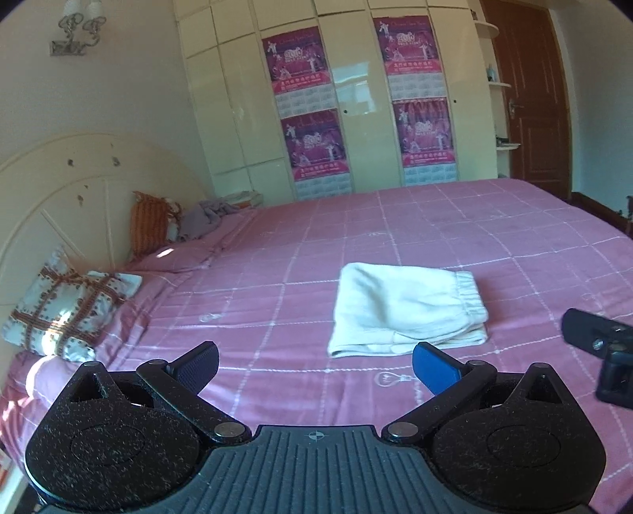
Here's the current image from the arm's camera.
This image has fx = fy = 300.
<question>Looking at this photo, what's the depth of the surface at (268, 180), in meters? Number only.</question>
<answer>1.97</answer>
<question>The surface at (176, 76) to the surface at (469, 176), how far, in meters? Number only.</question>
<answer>2.13</answer>
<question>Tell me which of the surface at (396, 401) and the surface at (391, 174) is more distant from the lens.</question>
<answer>surface at (391, 174)</answer>
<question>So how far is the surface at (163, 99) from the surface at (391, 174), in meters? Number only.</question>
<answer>1.55</answer>
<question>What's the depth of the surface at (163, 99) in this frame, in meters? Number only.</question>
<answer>1.39</answer>
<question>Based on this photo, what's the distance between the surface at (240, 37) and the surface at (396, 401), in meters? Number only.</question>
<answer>2.17</answer>
